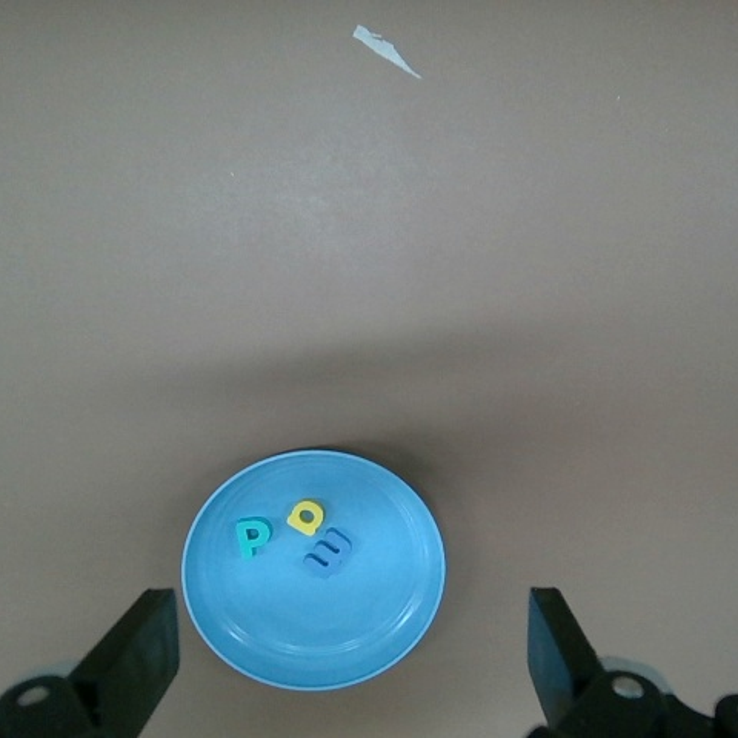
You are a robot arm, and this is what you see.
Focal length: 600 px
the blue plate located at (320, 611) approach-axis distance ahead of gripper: 29.8 cm
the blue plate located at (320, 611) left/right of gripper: left
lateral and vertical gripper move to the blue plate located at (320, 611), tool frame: 4.7 cm left, then 15.3 cm down
